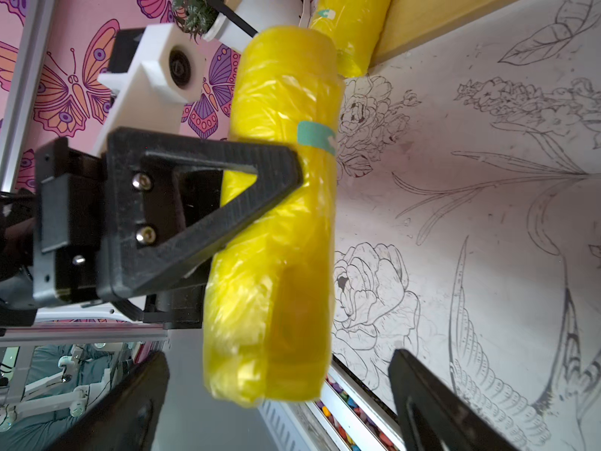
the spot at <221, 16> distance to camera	15 in.
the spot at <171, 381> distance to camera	23 in.
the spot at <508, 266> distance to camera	8 in.
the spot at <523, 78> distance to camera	8 in.
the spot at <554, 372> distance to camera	7 in.
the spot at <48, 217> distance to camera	3 in.
